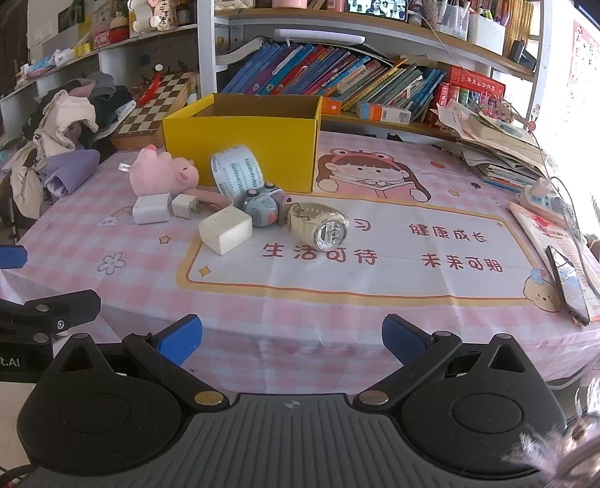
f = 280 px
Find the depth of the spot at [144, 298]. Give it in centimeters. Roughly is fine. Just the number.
26
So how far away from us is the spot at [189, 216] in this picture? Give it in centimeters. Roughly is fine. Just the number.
36
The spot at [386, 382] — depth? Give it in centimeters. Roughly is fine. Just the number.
6
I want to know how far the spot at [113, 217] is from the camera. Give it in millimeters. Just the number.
370
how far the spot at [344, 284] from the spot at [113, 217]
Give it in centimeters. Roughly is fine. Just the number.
35
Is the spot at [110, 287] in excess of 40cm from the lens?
no
